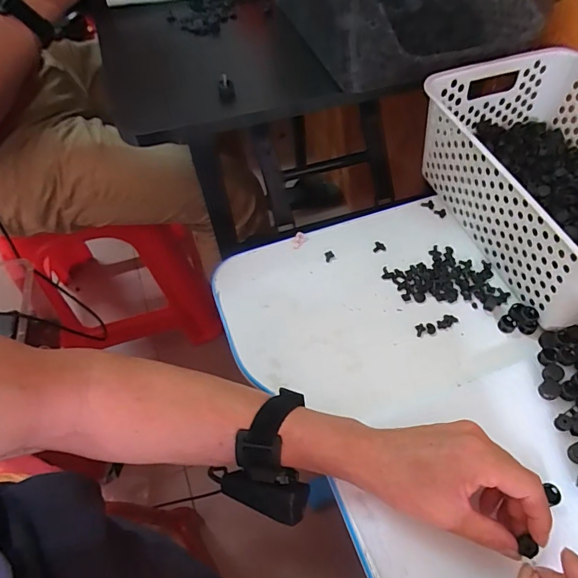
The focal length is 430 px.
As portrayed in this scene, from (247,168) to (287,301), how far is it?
1.140ft

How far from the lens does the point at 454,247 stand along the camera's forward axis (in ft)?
1.58

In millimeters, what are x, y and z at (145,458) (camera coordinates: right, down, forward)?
(-111, 135, 338)

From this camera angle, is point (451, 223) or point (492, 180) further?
point (451, 223)

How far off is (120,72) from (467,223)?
492 mm

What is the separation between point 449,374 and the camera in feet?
1.26

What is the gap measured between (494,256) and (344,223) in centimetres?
17.4

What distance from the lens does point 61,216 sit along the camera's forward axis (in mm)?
777

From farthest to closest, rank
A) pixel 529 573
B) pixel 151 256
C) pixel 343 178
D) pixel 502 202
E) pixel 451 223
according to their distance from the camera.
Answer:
pixel 343 178
pixel 151 256
pixel 451 223
pixel 502 202
pixel 529 573

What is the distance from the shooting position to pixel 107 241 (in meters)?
1.40

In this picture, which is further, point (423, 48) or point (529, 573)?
point (423, 48)

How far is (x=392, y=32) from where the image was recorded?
0.44 m

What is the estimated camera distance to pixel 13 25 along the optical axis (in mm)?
618

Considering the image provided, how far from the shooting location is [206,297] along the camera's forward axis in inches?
39.89

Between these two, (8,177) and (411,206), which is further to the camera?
(8,177)

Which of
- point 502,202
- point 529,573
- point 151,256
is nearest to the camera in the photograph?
point 529,573

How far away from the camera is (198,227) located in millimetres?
860

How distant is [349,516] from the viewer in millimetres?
323

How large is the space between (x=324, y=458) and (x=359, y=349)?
13.5cm

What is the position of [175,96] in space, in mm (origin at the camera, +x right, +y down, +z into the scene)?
(-144, -248, 614)

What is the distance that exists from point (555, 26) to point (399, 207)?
27.4cm

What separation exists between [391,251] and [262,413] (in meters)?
0.25

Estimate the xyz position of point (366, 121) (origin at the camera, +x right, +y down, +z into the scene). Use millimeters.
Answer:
(126, -255, 690)
